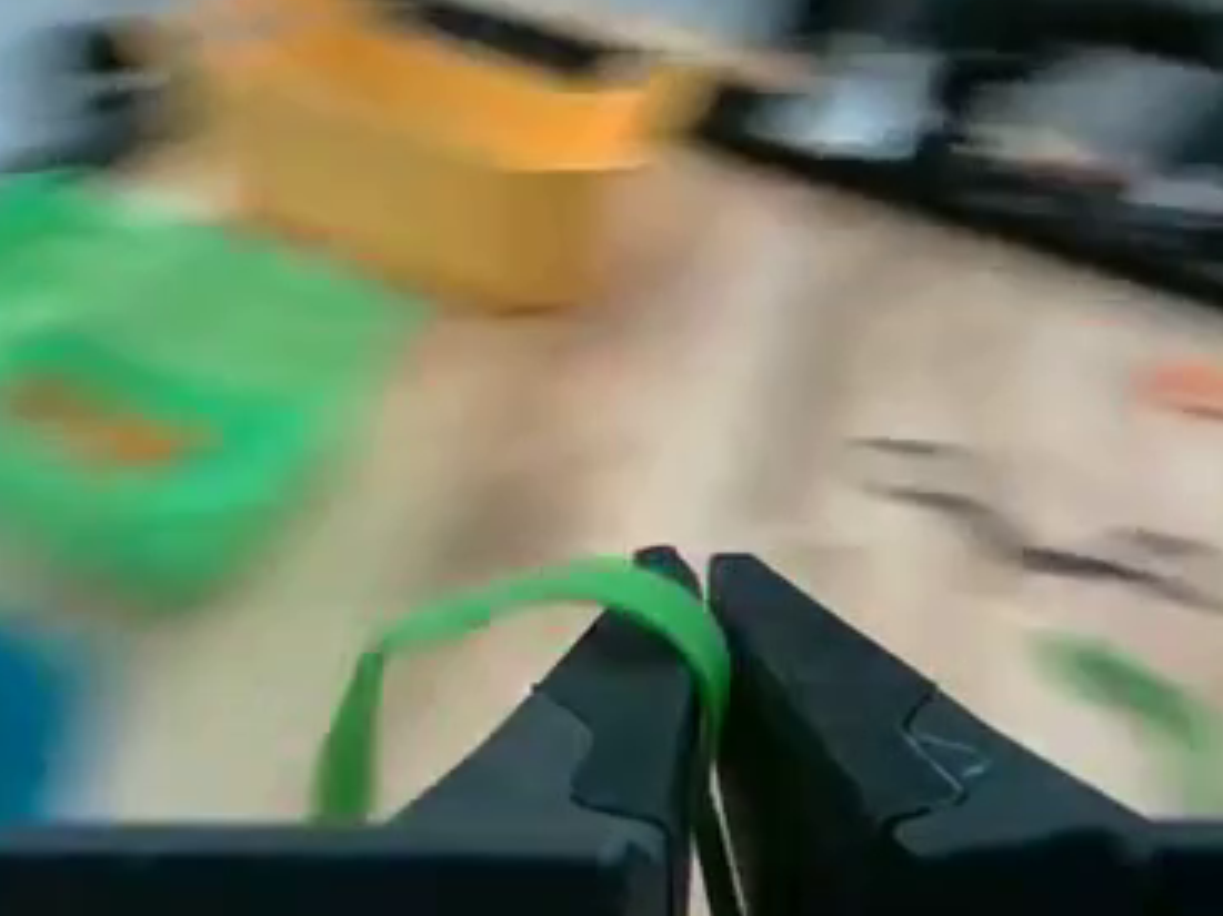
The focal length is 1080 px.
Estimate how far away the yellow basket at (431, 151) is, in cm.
42.6
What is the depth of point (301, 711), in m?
0.302
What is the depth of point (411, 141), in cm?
41.0
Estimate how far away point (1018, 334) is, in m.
0.526
